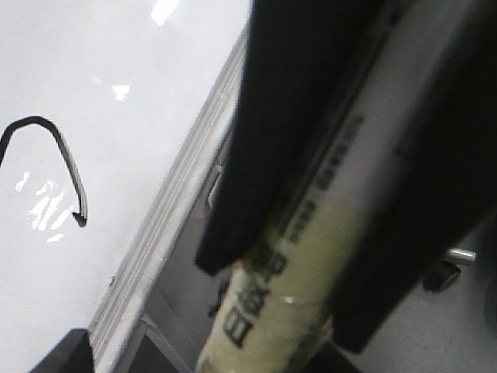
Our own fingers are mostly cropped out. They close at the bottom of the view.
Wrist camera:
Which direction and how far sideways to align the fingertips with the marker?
The left-right offset of the marker with respect to the end effector is 13 mm right.

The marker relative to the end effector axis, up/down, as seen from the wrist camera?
In the eye-in-hand camera, the up/down gap between the gripper's aim and the marker is 26 mm up.

